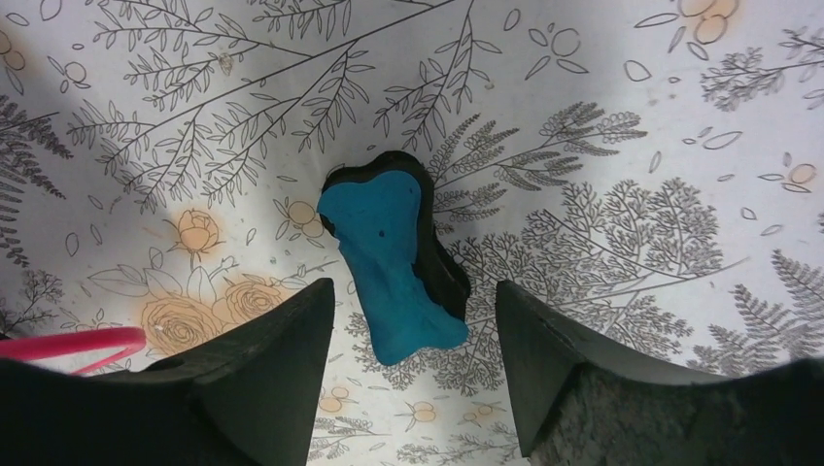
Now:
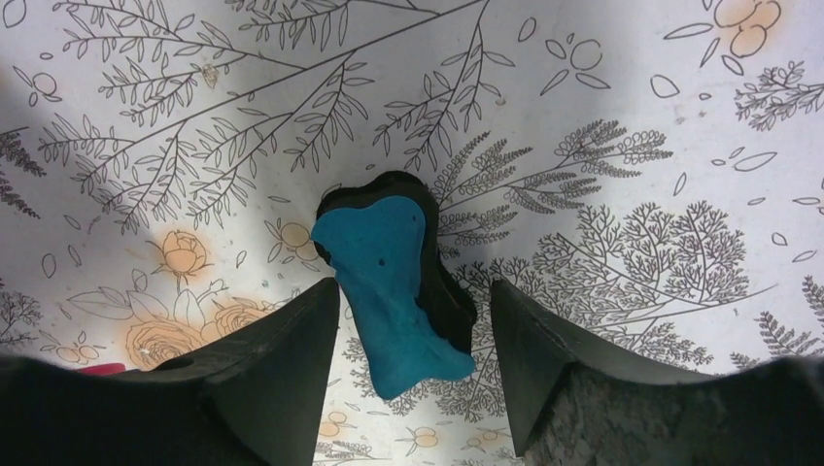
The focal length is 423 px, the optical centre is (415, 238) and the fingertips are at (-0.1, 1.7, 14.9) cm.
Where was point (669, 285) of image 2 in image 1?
[649, 259]
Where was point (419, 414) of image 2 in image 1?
[417, 388]
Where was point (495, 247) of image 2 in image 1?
[486, 222]
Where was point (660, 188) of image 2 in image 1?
[637, 166]
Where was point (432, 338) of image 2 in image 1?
[429, 306]
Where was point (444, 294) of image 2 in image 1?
[440, 267]
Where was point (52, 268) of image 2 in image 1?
[75, 247]
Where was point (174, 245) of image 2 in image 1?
[189, 223]
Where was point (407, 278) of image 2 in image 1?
[404, 248]
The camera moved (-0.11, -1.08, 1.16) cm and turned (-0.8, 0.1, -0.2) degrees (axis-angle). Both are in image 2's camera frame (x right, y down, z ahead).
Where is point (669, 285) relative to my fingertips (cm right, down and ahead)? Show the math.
Same point in image 1: (649, 259)
Lens distortion: small
With the camera's turn undone = (649, 259) rotated by (0.8, -0.1, 0.2) degrees = (648, 254)
Disparity in y = 254 - 285 = -31 px
Pixels from centre = 254 - 238 = 16 px
Depth = (focal length · move down - pixels from centre · move ahead) / disparity = (423 · (-1.08) - 16 · 1.16) / (-31) = (-456.84 - 18.56) / (-31) = -475.4 / (-31) = 15.3 cm
Right of the camera ≈ 9.3 cm
Down from the camera ≈ 1.8 cm
Offset = (right, down, depth) - fingertips = (9.3, 1.8, 15.3) - (-0.1, 1.7, 14.9) = (9.4, 0.1, 0.4) cm
Between the fingers? no
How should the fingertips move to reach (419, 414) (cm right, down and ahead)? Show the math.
Same point in image 1: (417, 388)
Lens distortion: small
With the camera's turn undone = (417, 388) rotated by (0.8, -0.1, 0.2) degrees = (416, 381)
Disparity in y = 381 - 414 = -33 px
Pixels from centre = 381 - 238 = 143 px
Depth = (focal length · move down - pixels from centre · move ahead) / disparity = (423 · (-1.08) - 143 · 1.16) / (-33) = (-456.84 - 165.88) / (-33) = -622.72 / (-33) = 18.9 cm
Right of the camera = (x - centre x) · depth / focal length = (419 - 415) · 18.9 / 423 = 0.2 cm
Down from the camera = (y - centre y) · depth / focal length = (414 - 238) · 18.9 / 423 = 7.9 cm
Offset = (right, down, depth) - fingertips = (0.2, 7.9, 18.9) - (-0.1, 1.7, 14.9) = (0.3, 6.2, 4.0) cm
Between the fingers? no
